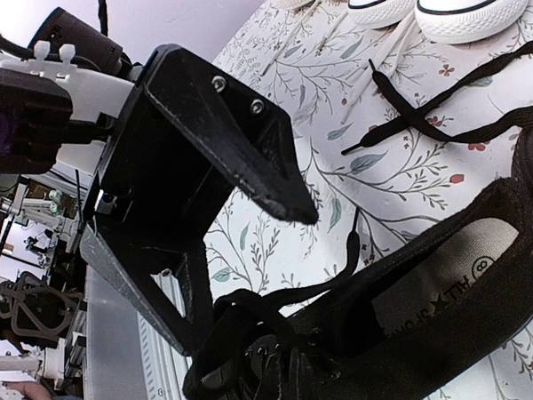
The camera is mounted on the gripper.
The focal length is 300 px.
If the gripper has to get away from the flowered table cover near (409, 181), which way should it move vertically in the image, down or up?
down
Quick one: in the image, is the shoe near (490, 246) right of the flowered table cover near (409, 181) or left of it?
right
In image terms, is the needed movement of the printed insole to the left or to the right to align it with the gripper?
left
Look at the flowered table cover near (409, 181). Is the shoe closer to the camera than that, or farther?
closer
Judging by the image, which way, down or up, should the shoe go to reach the flowered table cover near (409, 181)?
up
To get the printed insole to the flowered table cover near (409, 181), which way does it have to go in the frame: down or up?
up
